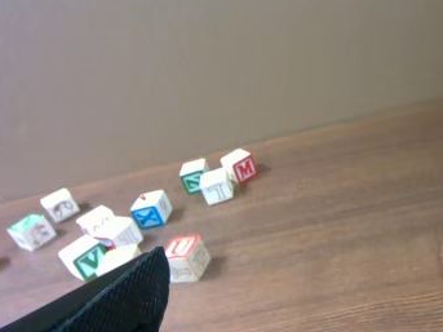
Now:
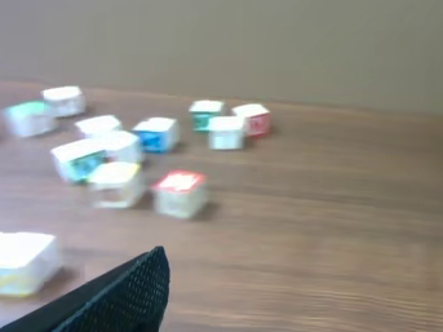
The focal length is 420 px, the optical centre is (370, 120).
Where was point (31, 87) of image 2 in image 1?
[29, 200]
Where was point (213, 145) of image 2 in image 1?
[209, 201]
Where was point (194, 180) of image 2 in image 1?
[192, 241]
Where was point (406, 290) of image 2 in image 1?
[419, 283]
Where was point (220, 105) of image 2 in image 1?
[203, 161]
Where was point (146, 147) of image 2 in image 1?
[143, 225]
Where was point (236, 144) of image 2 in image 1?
[231, 192]
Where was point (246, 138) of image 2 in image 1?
[238, 185]
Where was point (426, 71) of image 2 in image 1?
[393, 65]
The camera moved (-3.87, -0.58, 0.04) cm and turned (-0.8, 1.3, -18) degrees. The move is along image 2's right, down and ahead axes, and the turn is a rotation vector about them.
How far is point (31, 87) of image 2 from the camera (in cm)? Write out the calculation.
Same point in image 1: (29, 200)
Lens distortion: too large to triangulate
Estimated depth: about 61.0 cm
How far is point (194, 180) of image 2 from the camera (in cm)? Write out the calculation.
Same point in image 1: (192, 241)
Lens distortion: small
Without the rotation = (192, 241) rotated by (0.8, -1.3, 18) degrees = (153, 173)
Parallax in x = 153 - 194 = -41 px
Pixels from centre = 153 - 370 = -217 px
Depth = (focal length * move right - pixels from centre * move ahead) / parallax = (420 * (-3.87) - (-217) * 0.04) / (-41) = (-1625.4 - (-8.68)) / (-41) = -1616.72 / (-41) = 39.4 cm
